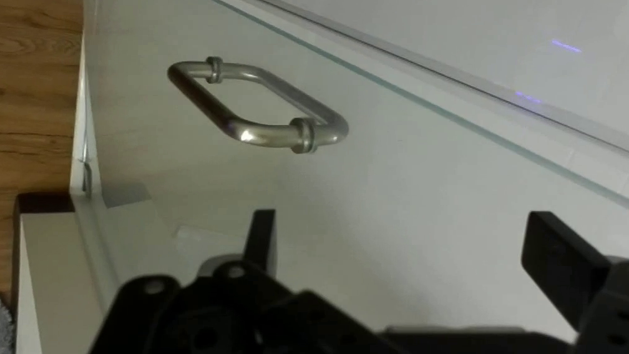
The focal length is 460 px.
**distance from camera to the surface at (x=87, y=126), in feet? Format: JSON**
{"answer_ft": 4.7}

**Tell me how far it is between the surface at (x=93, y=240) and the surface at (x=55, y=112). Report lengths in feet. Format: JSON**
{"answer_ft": 1.3}

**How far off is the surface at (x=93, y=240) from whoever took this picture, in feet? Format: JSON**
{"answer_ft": 4.2}

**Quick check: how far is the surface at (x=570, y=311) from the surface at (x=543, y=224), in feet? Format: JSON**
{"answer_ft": 0.1}

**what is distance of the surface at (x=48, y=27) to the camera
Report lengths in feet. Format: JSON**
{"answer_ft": 4.1}

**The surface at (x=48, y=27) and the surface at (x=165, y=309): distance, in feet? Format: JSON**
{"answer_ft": 4.7}

